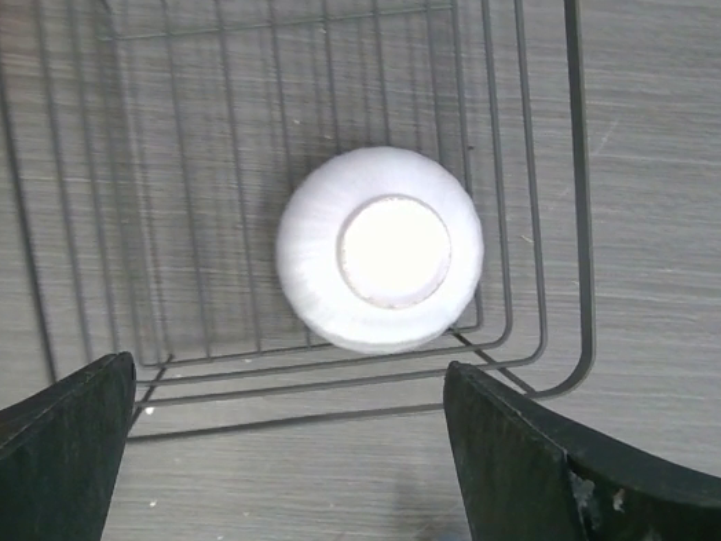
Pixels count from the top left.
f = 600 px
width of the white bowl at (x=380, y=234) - 11 centimeters
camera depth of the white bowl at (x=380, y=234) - 29 centimeters
